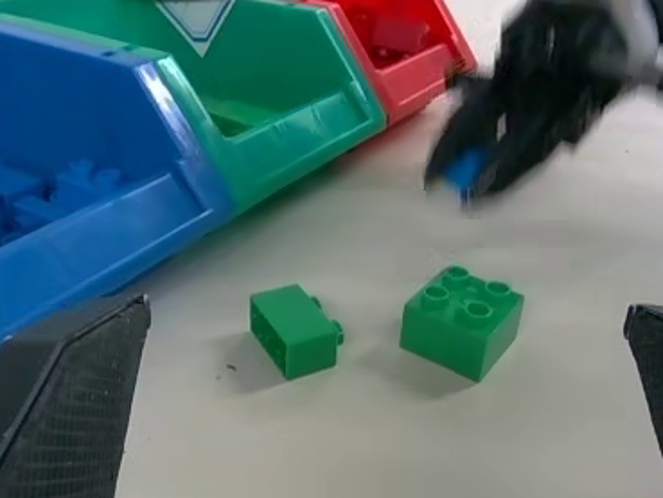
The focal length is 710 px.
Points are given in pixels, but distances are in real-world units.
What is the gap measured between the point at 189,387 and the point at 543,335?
0.429 feet

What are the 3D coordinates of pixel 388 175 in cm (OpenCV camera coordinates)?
(3.1, -3.9, 38.0)

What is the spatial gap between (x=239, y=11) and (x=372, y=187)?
0.118m

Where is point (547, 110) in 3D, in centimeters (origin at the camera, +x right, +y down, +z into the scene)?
(9.5, -6.1, 31.2)

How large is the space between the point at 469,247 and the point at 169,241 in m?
0.134

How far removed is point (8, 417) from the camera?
6.5cm

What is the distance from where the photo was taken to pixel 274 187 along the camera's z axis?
297 millimetres

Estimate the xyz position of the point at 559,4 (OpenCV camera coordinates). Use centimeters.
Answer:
(9.8, -10.5, 30.6)

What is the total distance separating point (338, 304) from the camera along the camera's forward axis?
0.277 metres

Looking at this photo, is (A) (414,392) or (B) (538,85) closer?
(A) (414,392)

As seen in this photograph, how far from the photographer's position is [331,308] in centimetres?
27.5

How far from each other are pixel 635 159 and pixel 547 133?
12.4cm

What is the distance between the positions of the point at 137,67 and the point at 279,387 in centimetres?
13.1

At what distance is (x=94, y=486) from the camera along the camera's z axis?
0.078 m

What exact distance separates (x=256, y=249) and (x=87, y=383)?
0.233m

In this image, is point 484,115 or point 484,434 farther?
point 484,115

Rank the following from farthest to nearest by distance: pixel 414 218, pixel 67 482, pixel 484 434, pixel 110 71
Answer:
pixel 414 218
pixel 110 71
pixel 484 434
pixel 67 482

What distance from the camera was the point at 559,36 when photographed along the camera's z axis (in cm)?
30.9

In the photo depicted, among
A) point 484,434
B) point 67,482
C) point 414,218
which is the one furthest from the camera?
point 414,218

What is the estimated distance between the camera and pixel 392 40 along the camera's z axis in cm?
47.4

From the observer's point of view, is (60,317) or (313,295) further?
(313,295)

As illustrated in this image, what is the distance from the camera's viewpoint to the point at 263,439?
0.215m

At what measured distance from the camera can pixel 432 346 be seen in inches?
9.67
